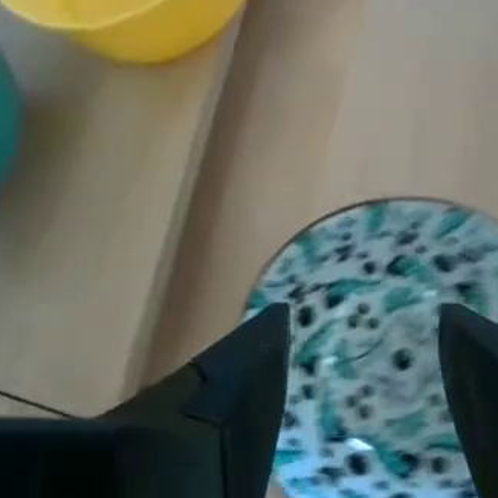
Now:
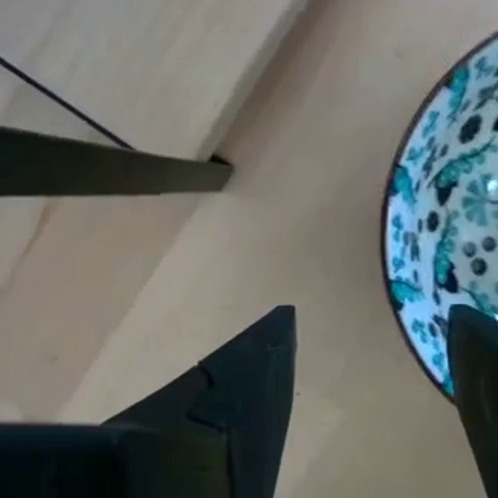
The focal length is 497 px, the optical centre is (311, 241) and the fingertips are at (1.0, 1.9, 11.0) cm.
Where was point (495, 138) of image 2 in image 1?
[334, 313]
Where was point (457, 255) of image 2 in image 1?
[342, 409]
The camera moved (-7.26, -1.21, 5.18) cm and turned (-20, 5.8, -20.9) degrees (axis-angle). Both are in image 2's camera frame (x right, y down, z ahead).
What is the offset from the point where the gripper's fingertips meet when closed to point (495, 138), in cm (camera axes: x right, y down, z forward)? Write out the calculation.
Match in image 1: (334, 313)
Lens distortion: small
Without the rotation = (334, 313) rotated by (20, -5.8, 20.9) degrees = (289, 136)
Parallax in x = 289 - 495 = -206 px
Pixels from centre = 289 - 311 = -22 px
Depth = (focal length * move right - pixels from centre * move ahead) / parallax = (497 * (-7.26) - (-22) * 5.18) / (-206) = (-3608.22 - (-113.96)) / (-206) = -3494.26 / (-206) = 17.0 cm
Right of the camera = (x - centre x) * depth / focal length = (495 - 311) * 17.0 / 497 = 6.3 cm
Down from the camera = (y - centre y) * depth / focal length = (138 - 241) * 17.0 / 497 = -3.5 cm
From the fingertips = (right, down, depth) - fingertips = (6.3, -3.5, 17.0) - (1.0, 1.9, 11.0) = (5.3, -5.4, 6.0) cm
Between the fingers? no
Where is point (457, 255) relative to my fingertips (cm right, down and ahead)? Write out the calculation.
Match in image 1: (342, 409)
Lens distortion: small
Without the rotation = (342, 409) rotated by (20, -5.8, 20.9) degrees = (264, 224)
Parallax in x = 264 - 457 = -193 px
Pixels from centre = 264 - 311 = -47 px
Depth = (focal length * move right - pixels from centre * move ahead) / parallax = (497 * (-7.26) - (-47) * 5.18) / (-193) = (-3608.22 - (-243.46)) / (-193) = -3364.76 / (-193) = 17.4 cm
Right of the camera = (x - centre x) * depth / focal length = (457 - 311) * 17.4 / 497 = 5.1 cm
Down from the camera = (y - centre y) * depth / focal length = (255 - 241) * 17.4 / 497 = 0.5 cm
From the fingertips = (right, down, depth) - fingertips = (5.1, 0.5, 17.4) - (1.0, 1.9, 11.0) = (4.1, -1.4, 6.4) cm
Between the fingers? no
